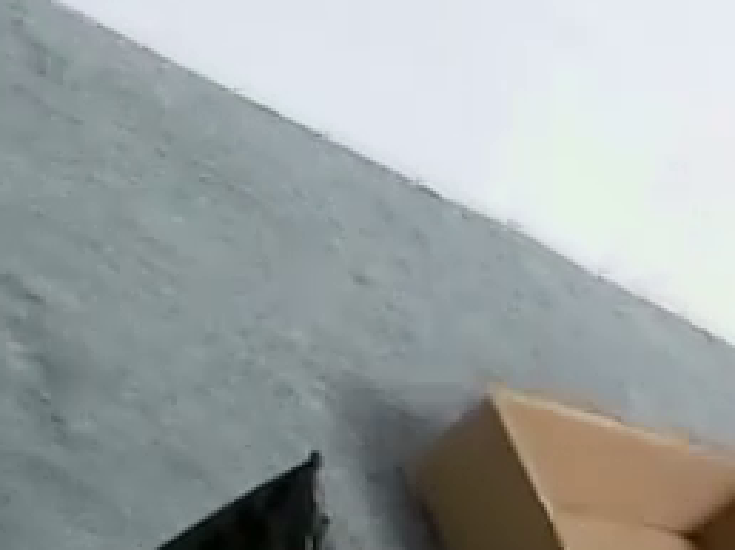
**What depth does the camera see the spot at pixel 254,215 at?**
443 mm from the camera.

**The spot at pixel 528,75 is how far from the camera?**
Roughly 545 mm from the viewpoint.

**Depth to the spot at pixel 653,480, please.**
Estimated at 439 mm.

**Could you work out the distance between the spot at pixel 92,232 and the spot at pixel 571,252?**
Just about 299 mm.

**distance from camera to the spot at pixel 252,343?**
It's about 385 mm away.

